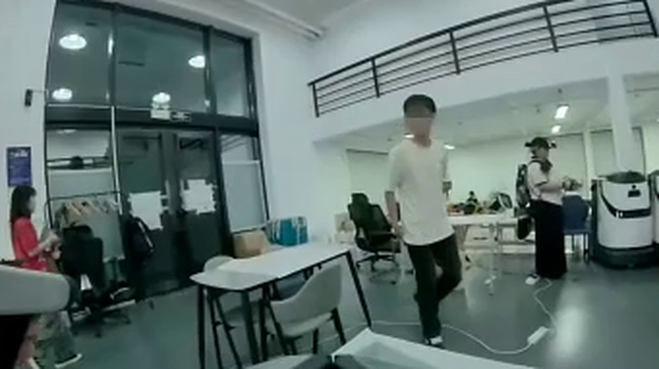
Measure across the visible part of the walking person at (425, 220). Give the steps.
Physical span: about 37.9 cm
Edges: (394, 225), (448, 218)
Apparent span = sqrt((448 - 394)^2 + (225 - 218)^2) = 54 px
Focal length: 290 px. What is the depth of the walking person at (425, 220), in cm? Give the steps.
Depth = focal length * physical span / apparent span = 290 * 37.9 / 54 = 203.5 cm
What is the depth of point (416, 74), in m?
4.811
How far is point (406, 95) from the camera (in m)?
4.915
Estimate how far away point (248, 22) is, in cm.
505.1
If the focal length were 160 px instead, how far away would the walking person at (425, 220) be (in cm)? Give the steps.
Depth = focal length * physical span / apparent span = 160 * 37.9 / 54 = 112.3 cm
